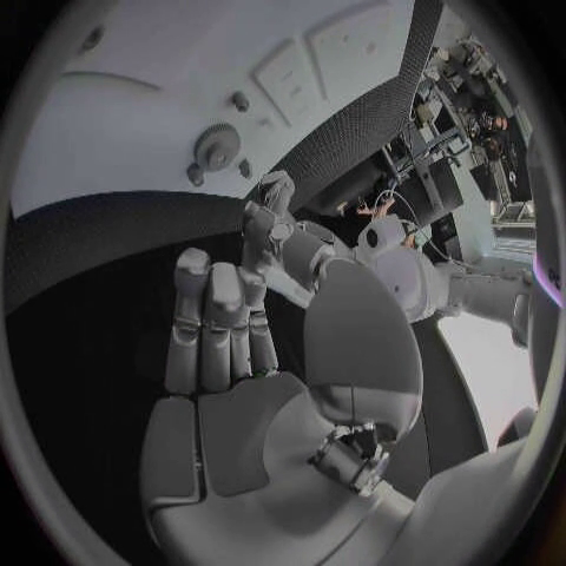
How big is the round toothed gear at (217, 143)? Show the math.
Physical size ≈ 4.6 cm
Opposite edges: (217, 125), (217, 170)
Size in the image = 170 − 125 = 45 px
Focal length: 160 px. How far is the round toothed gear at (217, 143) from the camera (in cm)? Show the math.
Distance = focal length × physical size / size in the image = 160 × 4.6 / 45 = 16.4 cm
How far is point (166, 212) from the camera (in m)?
0.222
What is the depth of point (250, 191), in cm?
33.8
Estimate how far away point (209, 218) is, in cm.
34.0
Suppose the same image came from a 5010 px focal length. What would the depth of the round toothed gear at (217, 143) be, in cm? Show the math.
Distance = focal length × physical size / size in the image = 5010 × 4.6 / 45 = 512.1 cm
